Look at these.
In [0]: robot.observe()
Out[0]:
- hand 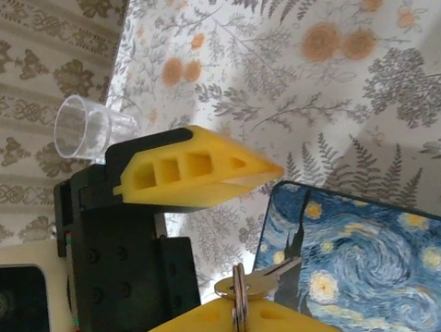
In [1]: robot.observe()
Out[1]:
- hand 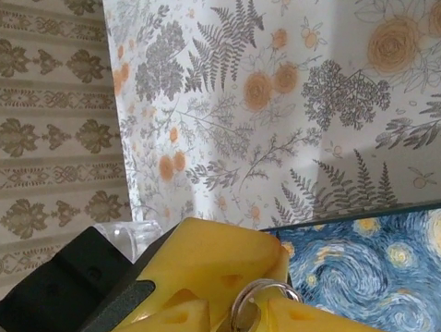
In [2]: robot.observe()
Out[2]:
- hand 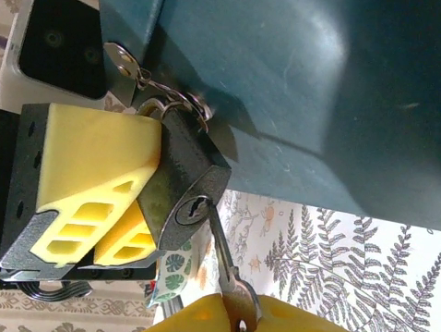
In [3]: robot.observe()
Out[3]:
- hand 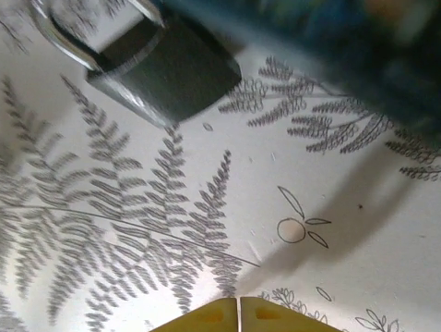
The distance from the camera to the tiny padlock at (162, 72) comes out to 91 millimetres.
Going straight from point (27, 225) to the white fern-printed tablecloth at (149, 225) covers 60 millimetres.
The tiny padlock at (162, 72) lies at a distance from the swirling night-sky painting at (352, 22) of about 50 millimetres.
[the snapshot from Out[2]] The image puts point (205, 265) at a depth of 429 millimetres.
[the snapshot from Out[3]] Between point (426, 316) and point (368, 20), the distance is 81 millimetres.
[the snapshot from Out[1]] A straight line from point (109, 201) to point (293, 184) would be 468 millimetres long.
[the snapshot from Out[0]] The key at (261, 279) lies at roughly 98 millimetres from the camera.
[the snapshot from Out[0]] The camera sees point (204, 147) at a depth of 142 millimetres.
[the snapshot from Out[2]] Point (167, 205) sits 99 millimetres from the camera.
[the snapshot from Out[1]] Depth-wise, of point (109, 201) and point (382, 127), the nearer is point (382, 127).
